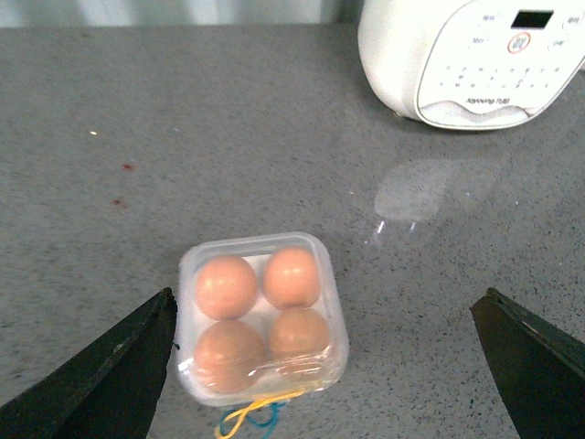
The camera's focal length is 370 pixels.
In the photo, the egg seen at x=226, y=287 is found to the left of the gripper.
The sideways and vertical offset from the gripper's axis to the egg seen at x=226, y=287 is 1.9 in left and 2.9 in down.
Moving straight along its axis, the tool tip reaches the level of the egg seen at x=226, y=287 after 3.8 in.
